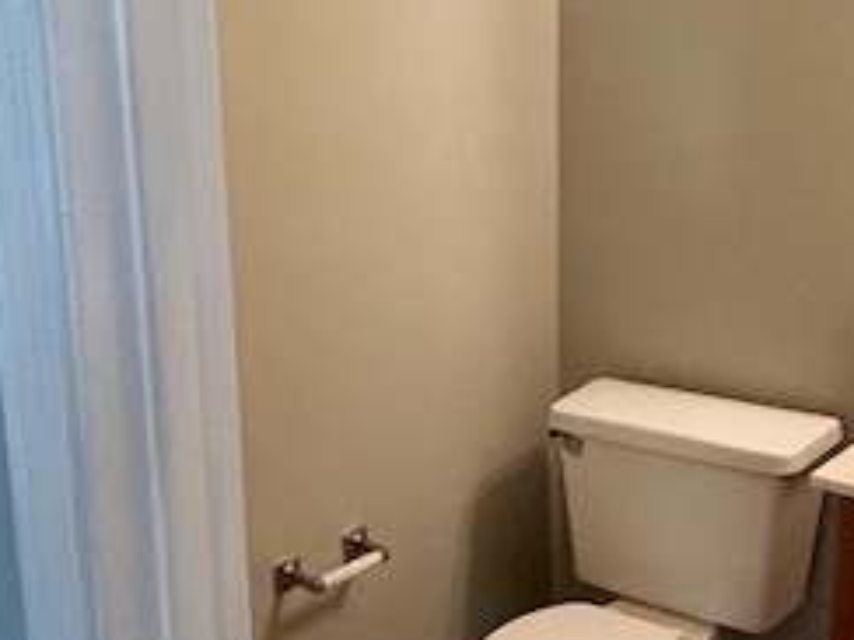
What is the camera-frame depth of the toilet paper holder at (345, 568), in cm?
204.7
